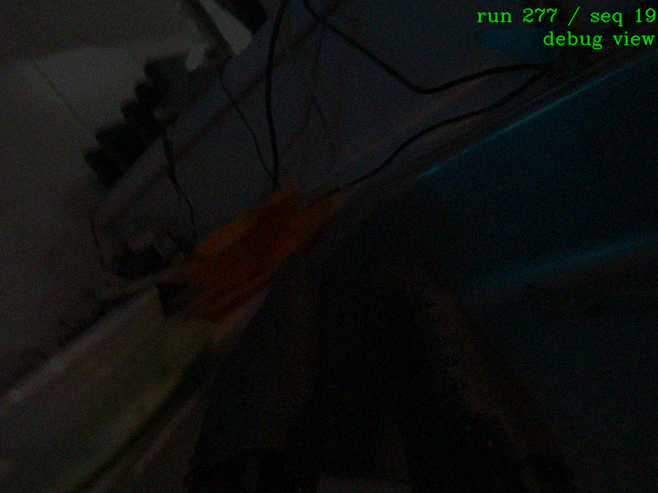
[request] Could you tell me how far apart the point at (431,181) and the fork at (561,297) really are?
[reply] Roughly 16.4cm in a straight line.
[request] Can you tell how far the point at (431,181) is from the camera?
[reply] I'd estimate 41.3cm.
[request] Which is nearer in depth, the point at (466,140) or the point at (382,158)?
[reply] It's the point at (466,140).
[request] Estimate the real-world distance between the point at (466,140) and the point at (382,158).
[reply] Just about 13.0cm.
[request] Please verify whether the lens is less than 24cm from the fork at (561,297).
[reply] No
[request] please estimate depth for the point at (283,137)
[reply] The point at (283,137) sits about 58.1cm away.
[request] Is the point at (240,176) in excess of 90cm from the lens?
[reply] No
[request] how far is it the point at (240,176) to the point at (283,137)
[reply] Somewhere around 11.4cm.
